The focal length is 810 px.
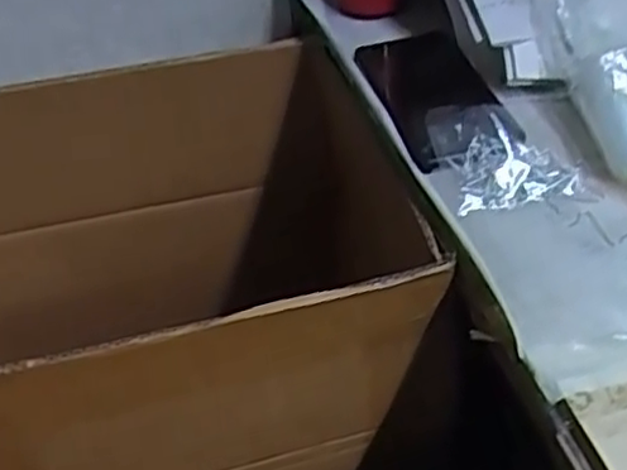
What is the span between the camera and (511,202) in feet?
1.743

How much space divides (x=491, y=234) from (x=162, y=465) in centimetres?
26.5

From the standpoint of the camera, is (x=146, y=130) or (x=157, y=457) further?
(x=146, y=130)

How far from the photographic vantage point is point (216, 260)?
0.887 metres

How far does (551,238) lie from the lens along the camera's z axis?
20.07 inches

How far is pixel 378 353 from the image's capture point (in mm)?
527

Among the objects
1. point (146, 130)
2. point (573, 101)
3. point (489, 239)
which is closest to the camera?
point (489, 239)

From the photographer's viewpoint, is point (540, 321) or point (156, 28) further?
point (156, 28)

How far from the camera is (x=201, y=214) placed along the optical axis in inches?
32.88

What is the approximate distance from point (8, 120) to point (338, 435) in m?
0.389

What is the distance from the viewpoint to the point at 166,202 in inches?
32.04

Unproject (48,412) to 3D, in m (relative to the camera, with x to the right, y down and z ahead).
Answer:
(-0.154, 0.103, 0.466)

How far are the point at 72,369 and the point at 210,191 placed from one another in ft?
1.283

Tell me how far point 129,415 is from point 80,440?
0.114 ft

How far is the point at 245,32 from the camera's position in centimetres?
84.6

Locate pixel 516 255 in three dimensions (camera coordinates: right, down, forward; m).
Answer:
(0.124, 0.013, 0.497)

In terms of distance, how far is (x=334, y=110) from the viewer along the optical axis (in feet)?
2.774

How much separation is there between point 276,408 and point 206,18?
43.7 cm

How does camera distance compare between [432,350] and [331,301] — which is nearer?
[331,301]

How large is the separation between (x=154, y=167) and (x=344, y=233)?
0.896 ft

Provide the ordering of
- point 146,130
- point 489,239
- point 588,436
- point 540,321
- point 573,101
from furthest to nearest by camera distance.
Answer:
point 146,130 > point 573,101 > point 489,239 > point 540,321 > point 588,436

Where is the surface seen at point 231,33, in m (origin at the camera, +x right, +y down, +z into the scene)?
(-0.085, -0.211, 0.842)

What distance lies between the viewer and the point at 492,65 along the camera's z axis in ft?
2.107
